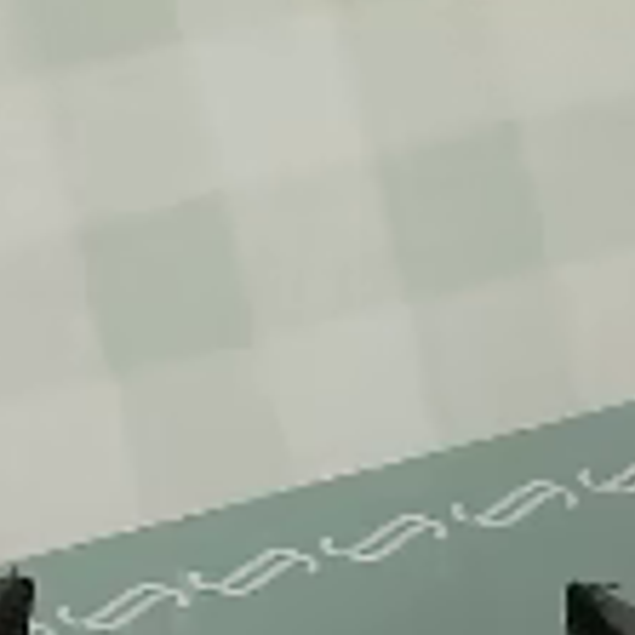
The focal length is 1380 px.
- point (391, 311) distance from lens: 0.349 meters
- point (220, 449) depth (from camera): 0.346 meters
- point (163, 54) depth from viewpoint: 0.348 meters
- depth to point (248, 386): 0.347 meters
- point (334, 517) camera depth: 0.348 meters
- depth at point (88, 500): 0.344 meters
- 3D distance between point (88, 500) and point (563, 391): 0.124 meters
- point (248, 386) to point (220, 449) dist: 0.017 meters
